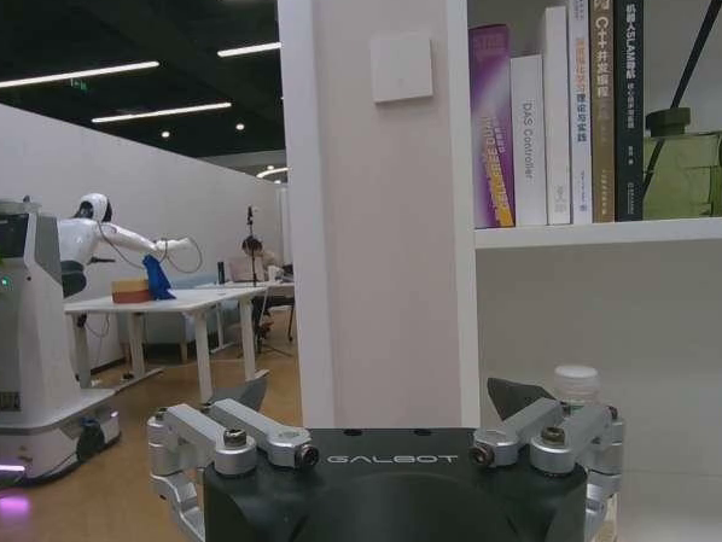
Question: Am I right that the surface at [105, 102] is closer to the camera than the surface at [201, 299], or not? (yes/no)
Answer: No

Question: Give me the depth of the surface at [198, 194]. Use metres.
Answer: 5.51 m

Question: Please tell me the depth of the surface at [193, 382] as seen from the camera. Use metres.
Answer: 3.67 m

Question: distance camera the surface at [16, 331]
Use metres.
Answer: 2.16 m

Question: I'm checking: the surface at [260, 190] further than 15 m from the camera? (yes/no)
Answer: No

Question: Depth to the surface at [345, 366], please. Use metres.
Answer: 0.74 m

